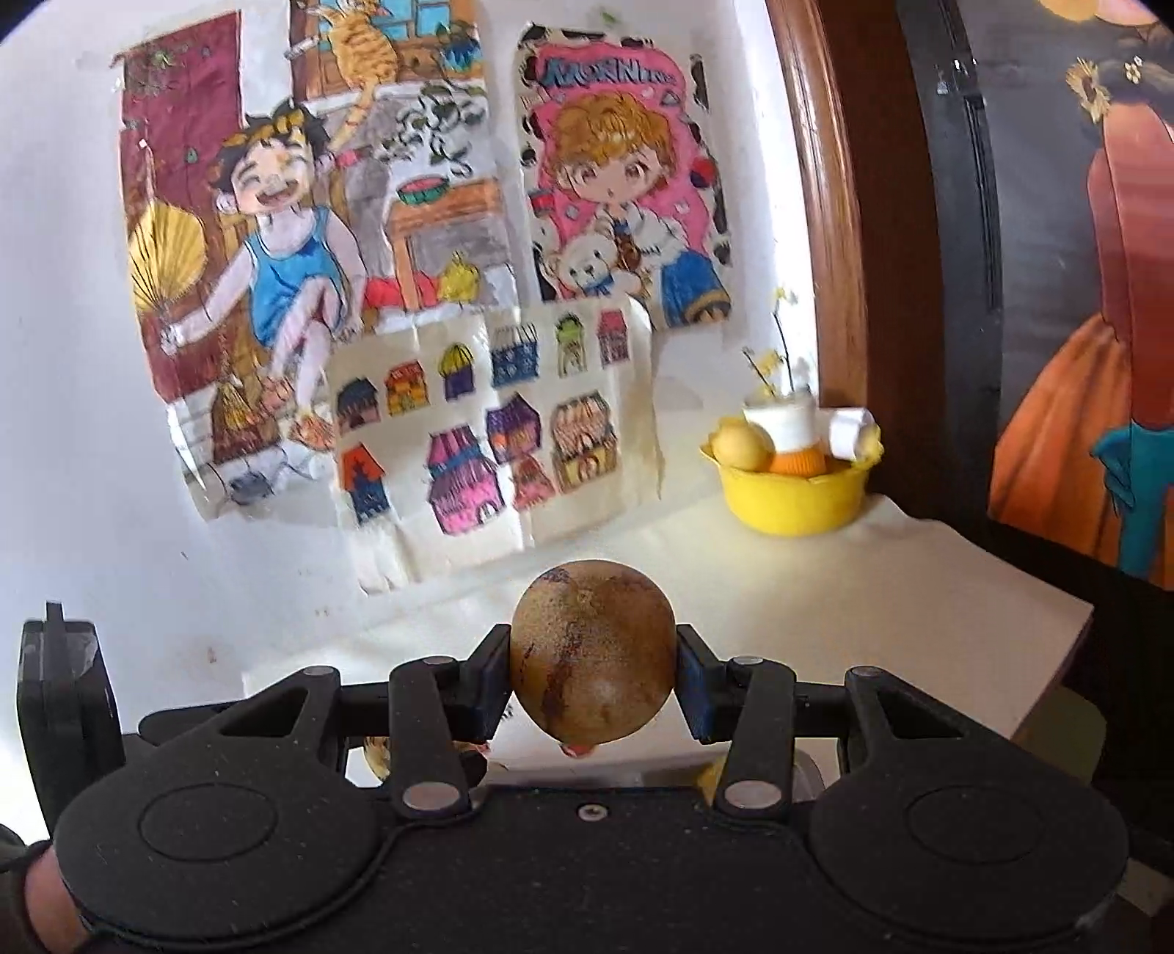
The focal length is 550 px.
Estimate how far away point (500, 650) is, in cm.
11.9
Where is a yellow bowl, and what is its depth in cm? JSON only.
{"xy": [776, 505], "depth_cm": 56.5}
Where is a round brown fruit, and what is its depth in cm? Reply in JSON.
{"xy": [593, 637], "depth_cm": 11.4}
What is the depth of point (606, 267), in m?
0.557
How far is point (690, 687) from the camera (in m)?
0.109
